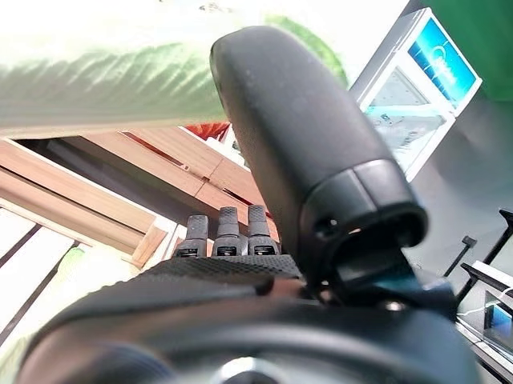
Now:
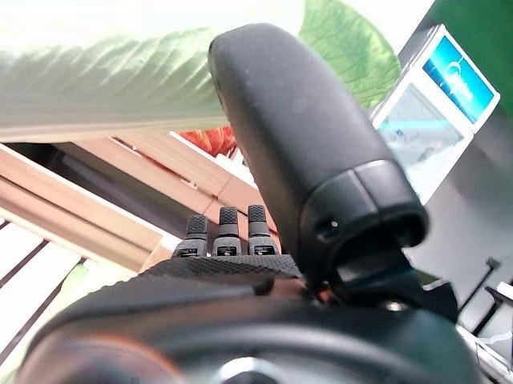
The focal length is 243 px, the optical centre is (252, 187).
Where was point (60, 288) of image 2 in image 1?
[54, 272]
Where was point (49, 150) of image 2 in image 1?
hidden
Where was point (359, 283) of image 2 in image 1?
on the gripper
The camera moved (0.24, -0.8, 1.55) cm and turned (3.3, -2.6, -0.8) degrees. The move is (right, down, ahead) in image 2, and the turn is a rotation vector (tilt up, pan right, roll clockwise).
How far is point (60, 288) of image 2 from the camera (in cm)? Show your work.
Same point in image 1: (54, 272)
Lens distortion: small
Corrected for the turn = (54, 272) rotated by (-3.3, 2.6, 0.8) degrees = (67, 282)
Parallax in x = 67 - 60 = 7 px, too small to triangulate
Estimated depth: about 41.8 cm
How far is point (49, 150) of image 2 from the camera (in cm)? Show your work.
Same point in image 1: hidden, so can't triangulate
Estimated depth: about 42.4 cm
